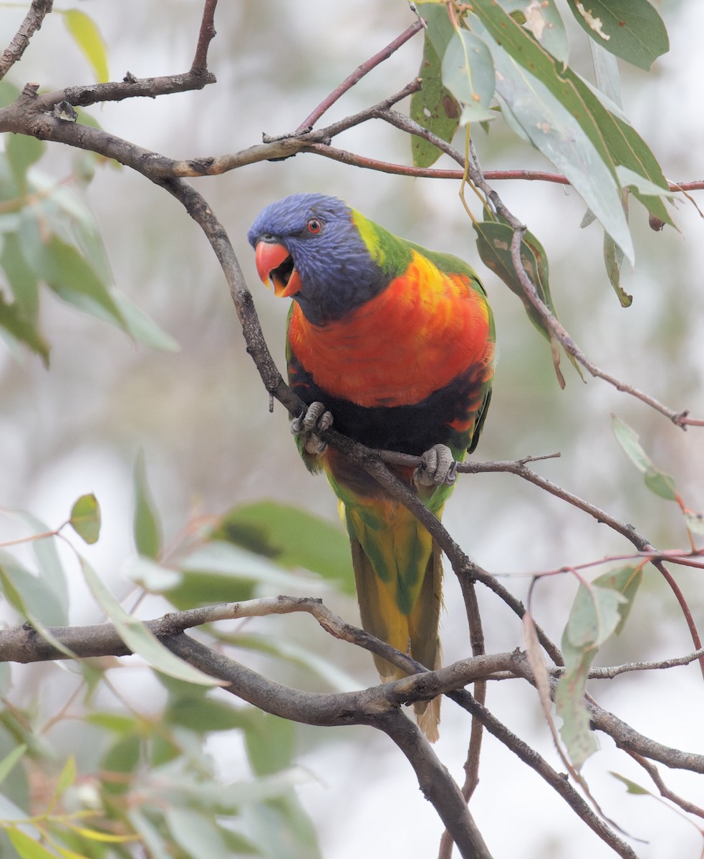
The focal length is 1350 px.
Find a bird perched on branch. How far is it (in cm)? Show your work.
Position in the image: (382, 391)
Edge pixels: (343, 202), (433, 735)
Apparent span = sqrt((433 - 343)^2 + (735 - 202)^2) = 541 px
Physical span: about 22.5 cm
Distance = focal length * physical span / apparent span = 1350 * 22.5 / 541 = 56.1 cm
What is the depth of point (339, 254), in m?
0.550
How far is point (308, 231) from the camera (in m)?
0.552
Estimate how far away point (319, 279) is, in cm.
53.9
